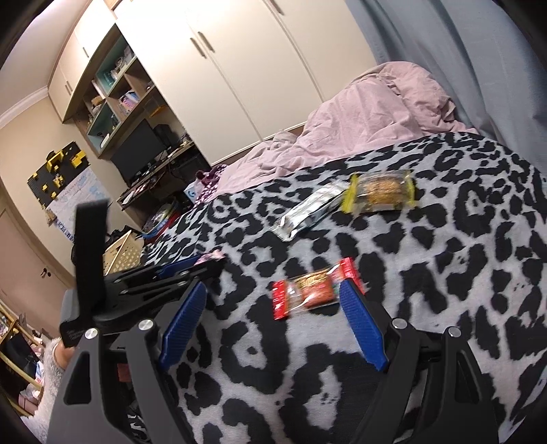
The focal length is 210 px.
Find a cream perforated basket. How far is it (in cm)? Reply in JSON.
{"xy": [122, 255], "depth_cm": 35.9}
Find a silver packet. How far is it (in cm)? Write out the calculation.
Location: (325, 199)
Opposite edges: (277, 235), (347, 184)
Size in pixels = sqrt((347 - 277)^2 + (235 - 184)^2) = 87 px
True size: about 9.5 cm
Depth = focal length * true size / size in pixels = 210 * 9.5 / 87 = 22.9 cm
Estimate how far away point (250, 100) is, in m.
1.082
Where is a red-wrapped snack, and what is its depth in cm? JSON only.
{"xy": [312, 290], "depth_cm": 15.2}
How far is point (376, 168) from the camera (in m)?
0.233
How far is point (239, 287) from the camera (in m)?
0.198
